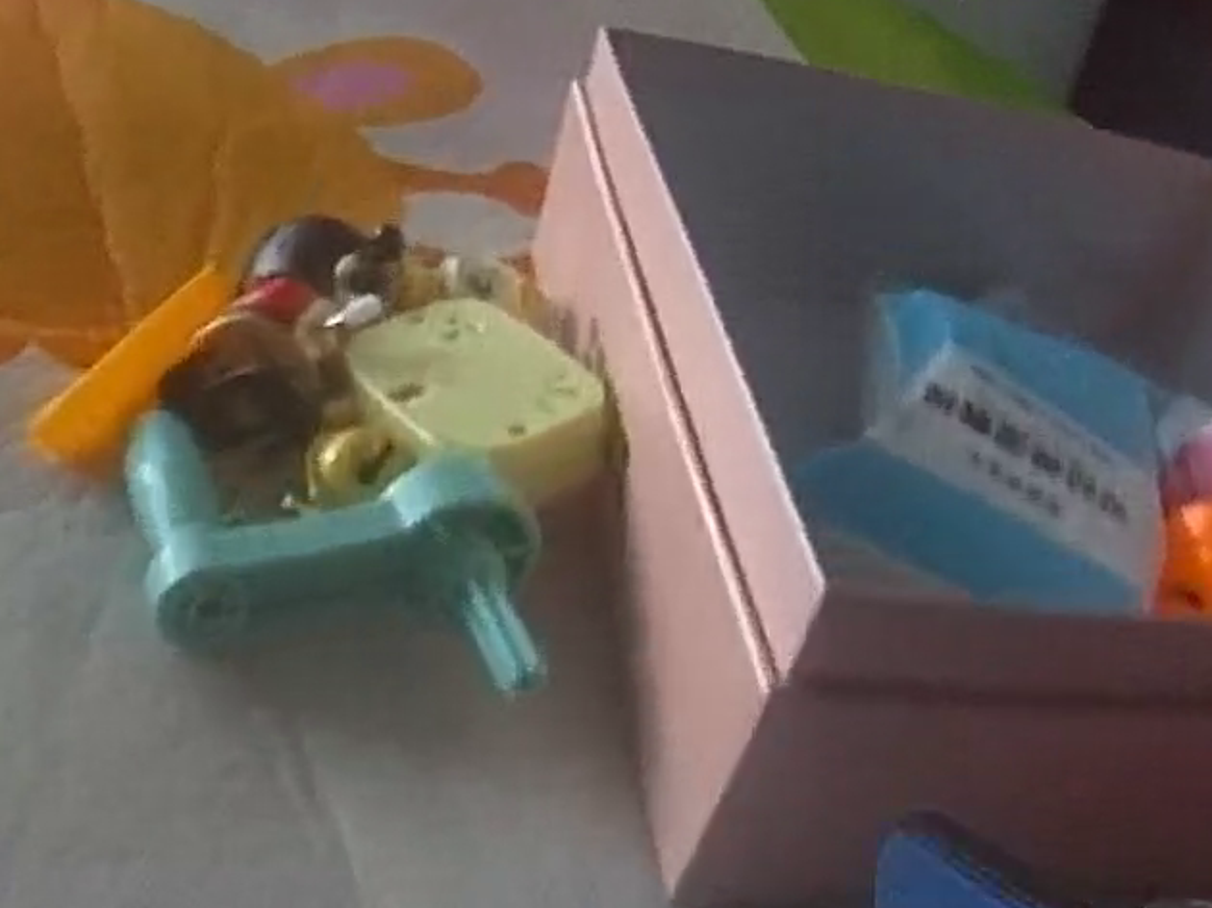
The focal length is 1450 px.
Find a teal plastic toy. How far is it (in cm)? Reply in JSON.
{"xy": [441, 537], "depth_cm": 24.5}
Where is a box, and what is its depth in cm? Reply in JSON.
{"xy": [730, 208], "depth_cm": 34.2}
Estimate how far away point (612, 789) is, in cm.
23.8
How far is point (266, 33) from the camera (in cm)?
42.1
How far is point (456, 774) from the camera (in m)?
0.23
